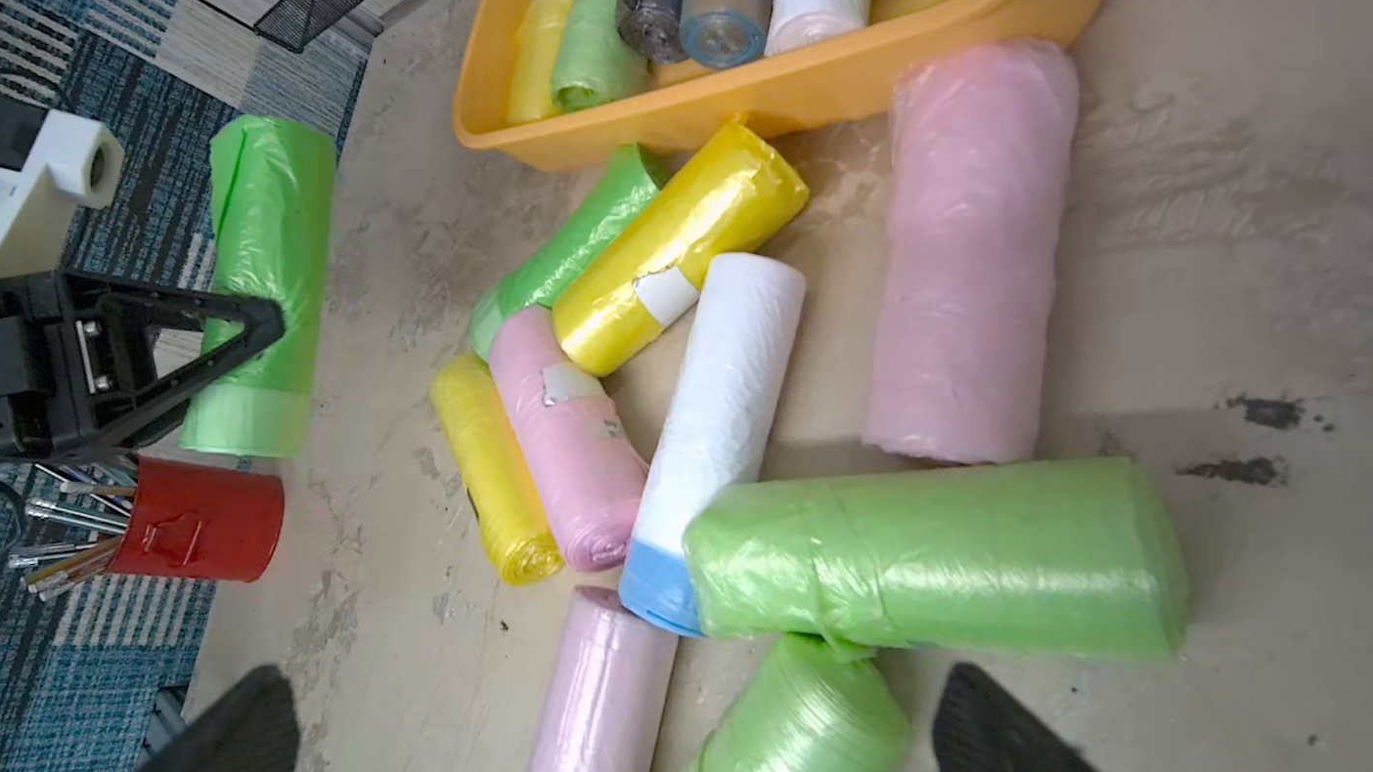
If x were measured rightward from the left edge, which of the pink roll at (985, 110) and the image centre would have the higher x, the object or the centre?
The object

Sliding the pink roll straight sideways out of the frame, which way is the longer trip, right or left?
Left

